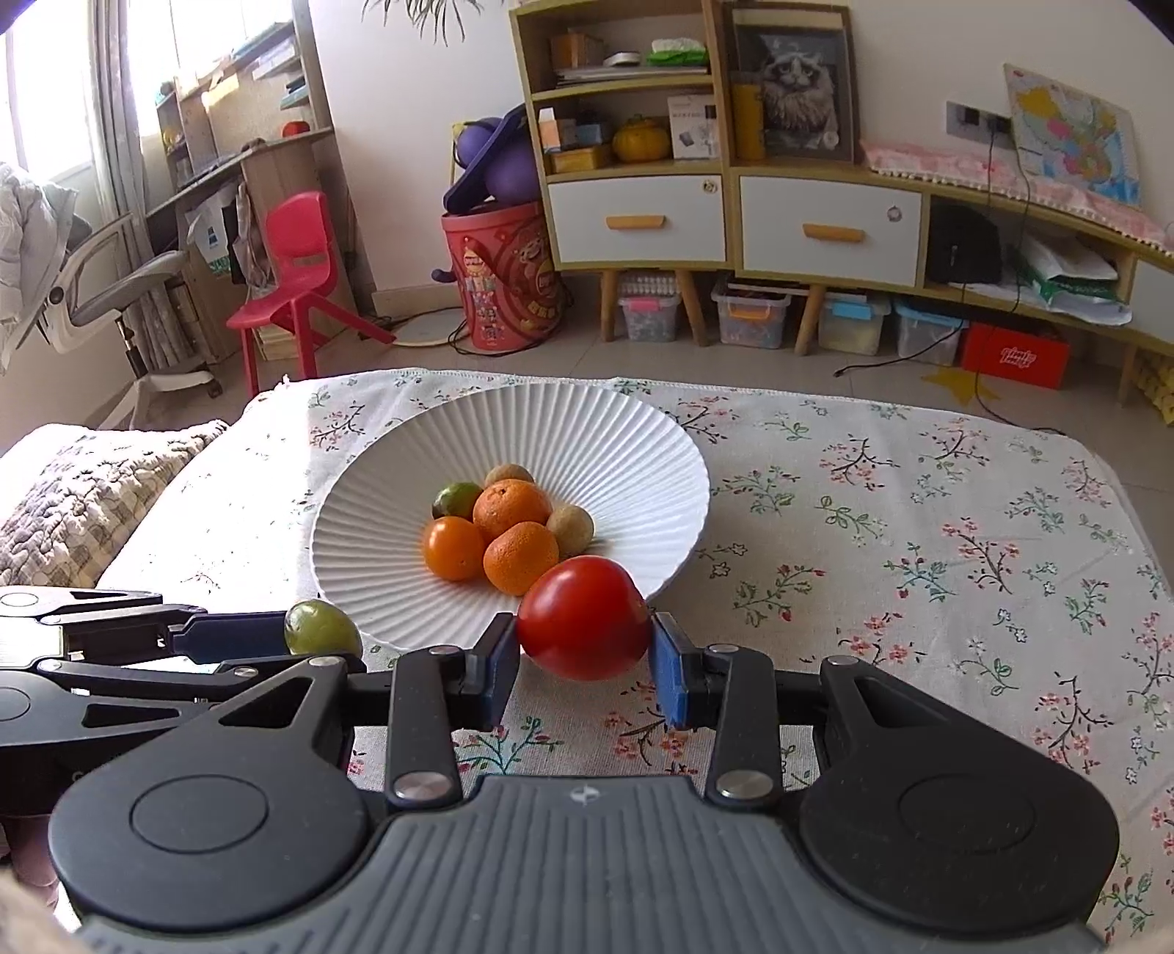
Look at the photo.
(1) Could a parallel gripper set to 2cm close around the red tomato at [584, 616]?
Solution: no
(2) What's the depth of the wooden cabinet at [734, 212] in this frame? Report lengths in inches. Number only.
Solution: 36.3
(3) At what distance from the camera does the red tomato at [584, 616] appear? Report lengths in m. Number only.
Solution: 0.126
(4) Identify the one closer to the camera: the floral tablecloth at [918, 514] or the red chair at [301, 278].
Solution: floral tablecloth
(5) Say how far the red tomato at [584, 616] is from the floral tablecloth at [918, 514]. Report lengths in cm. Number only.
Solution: 25.6
